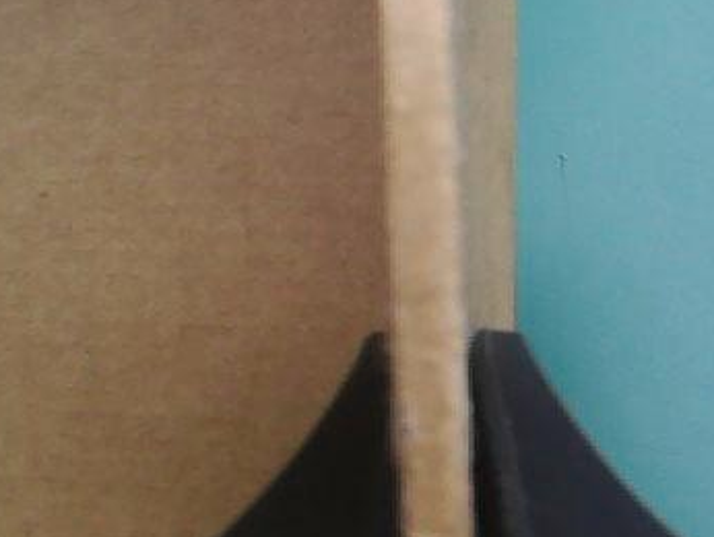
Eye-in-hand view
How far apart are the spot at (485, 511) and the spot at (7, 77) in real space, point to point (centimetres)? 12 cm.
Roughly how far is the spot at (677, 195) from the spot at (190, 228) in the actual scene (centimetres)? 26 cm.
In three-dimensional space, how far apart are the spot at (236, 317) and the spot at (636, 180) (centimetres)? 26 cm.
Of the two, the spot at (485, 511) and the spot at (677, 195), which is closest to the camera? The spot at (485, 511).
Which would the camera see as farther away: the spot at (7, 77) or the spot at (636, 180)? The spot at (636, 180).
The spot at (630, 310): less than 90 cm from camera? Yes.
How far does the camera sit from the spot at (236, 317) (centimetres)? 18 cm.
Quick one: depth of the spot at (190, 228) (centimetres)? 18 cm.
